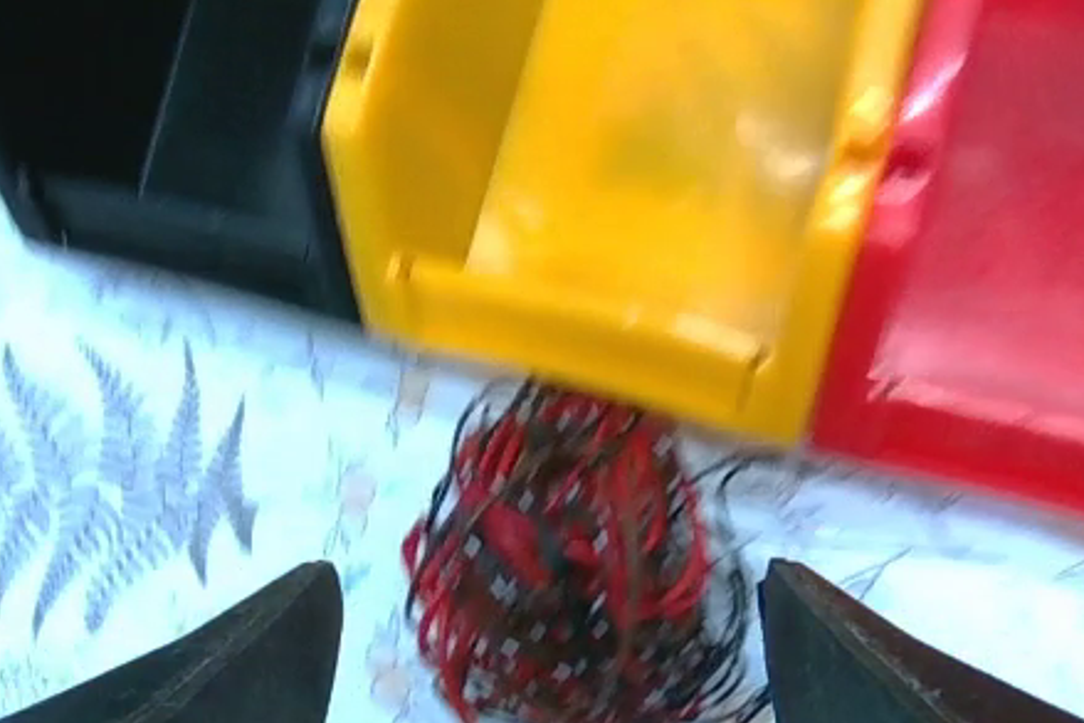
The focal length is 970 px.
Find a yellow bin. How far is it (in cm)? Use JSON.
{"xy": [616, 99], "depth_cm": 28.3}
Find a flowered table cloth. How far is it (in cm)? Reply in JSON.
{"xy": [45, 457], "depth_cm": 32.6}
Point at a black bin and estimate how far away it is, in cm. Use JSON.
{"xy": [144, 18], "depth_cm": 30.5}
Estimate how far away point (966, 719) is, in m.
0.086
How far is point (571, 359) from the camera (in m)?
0.248
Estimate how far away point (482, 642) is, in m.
0.227
